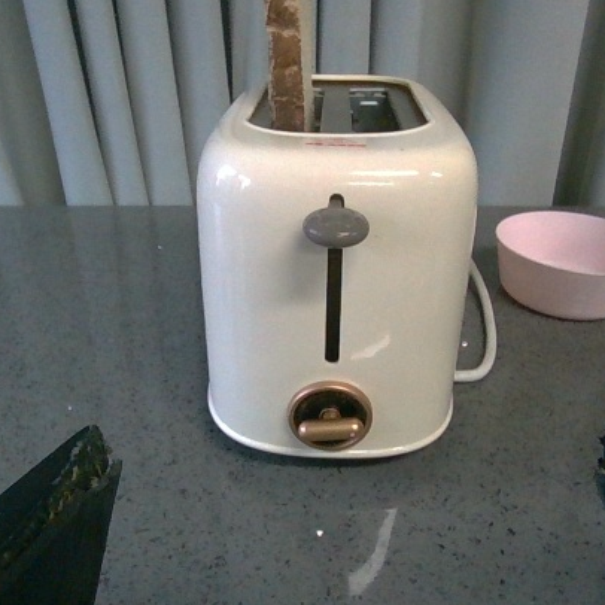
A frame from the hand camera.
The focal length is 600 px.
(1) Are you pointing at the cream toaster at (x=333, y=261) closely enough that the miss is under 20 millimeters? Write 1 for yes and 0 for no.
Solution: 0
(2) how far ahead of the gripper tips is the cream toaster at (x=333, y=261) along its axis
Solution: Estimated 138 millimeters.
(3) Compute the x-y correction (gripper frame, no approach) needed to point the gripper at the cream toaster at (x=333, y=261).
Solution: Move the gripper 8 millimeters right and 34 millimeters down.
